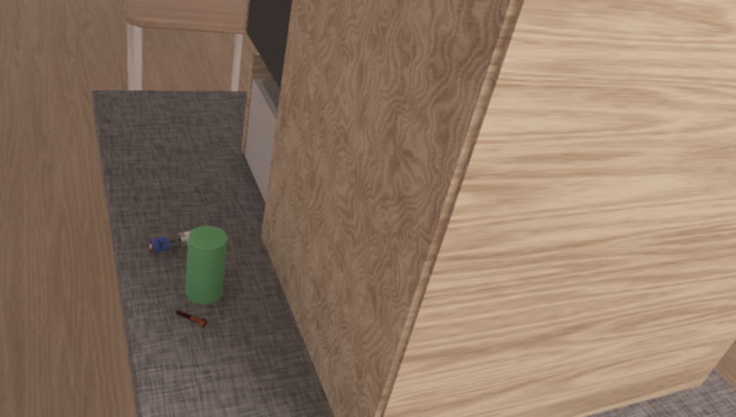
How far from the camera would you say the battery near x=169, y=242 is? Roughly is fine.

about 667 millimeters

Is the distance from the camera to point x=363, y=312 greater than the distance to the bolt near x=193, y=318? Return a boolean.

false

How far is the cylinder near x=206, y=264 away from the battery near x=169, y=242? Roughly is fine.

about 95 millimeters

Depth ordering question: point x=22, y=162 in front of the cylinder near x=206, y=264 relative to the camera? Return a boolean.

false

